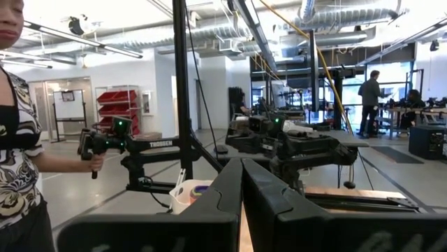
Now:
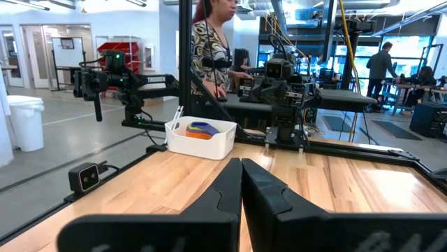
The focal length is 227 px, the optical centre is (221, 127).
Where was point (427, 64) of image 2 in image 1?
[413, 87]
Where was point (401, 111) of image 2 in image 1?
[397, 134]
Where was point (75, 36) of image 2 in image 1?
[76, 89]
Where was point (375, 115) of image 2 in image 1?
[372, 140]
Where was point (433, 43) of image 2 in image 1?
[414, 68]
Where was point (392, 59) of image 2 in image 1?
[380, 85]
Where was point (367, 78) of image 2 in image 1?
[361, 105]
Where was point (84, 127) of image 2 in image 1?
[84, 179]
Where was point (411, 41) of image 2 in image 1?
[393, 66]
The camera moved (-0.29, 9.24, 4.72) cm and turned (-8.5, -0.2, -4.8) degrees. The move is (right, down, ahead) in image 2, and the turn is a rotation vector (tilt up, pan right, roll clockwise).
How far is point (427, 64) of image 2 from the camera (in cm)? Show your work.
In image 1: (413, 87)
Lens distortion: small
With the camera's turn undone = (413, 87) rotated by (8.5, 0.2, 4.8) degrees = (425, 68)
Disparity in y = 68 - 64 = 4 px, too small to triangulate
Depth by eye ~ 495.0 cm
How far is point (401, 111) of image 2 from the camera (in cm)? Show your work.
In image 1: (397, 134)
Lens distortion: small
With the camera's turn undone = (397, 134) rotated by (8.5, 0.2, 4.8) degrees = (399, 115)
Disparity in y = 115 - 111 = 4 px, too small to triangulate
Depth by eye ~ 529.1 cm
